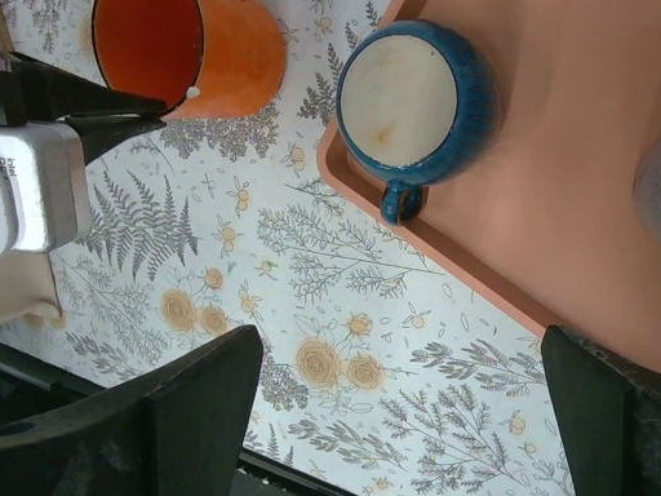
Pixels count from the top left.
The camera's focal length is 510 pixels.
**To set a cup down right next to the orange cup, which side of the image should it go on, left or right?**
left

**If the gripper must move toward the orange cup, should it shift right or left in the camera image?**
left

